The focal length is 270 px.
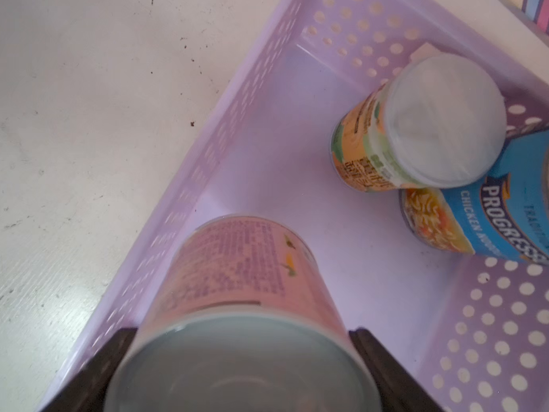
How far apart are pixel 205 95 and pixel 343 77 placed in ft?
0.415

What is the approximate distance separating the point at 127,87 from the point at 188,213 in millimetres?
111

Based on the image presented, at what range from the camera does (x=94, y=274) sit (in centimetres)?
20.1

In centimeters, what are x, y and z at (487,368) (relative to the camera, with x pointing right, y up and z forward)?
(15.4, -10.9, 21.5)

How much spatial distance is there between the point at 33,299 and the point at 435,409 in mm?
256

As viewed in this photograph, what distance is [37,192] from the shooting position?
19.2 centimetres

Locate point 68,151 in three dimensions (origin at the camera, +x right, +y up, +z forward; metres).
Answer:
(-0.165, 0.041, 0.197)

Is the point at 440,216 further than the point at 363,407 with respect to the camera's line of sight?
Yes

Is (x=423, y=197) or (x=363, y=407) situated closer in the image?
(x=363, y=407)

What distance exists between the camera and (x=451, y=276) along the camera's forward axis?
26.4cm

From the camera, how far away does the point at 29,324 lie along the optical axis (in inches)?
7.51

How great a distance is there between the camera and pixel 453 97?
168 mm

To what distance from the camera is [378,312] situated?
248 mm

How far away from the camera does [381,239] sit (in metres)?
0.251

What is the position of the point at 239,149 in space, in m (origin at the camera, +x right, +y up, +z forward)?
(-0.031, 0.046, 0.225)

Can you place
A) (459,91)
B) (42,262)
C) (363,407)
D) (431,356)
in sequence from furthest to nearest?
(431,356), (42,262), (459,91), (363,407)

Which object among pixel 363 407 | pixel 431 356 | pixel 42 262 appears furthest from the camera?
pixel 431 356

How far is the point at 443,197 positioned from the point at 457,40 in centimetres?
9.8

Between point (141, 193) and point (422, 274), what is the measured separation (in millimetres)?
255

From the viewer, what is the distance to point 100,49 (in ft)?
0.665

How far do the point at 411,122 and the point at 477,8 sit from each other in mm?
230

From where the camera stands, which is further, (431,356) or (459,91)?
(431,356)

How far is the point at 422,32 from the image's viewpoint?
187mm
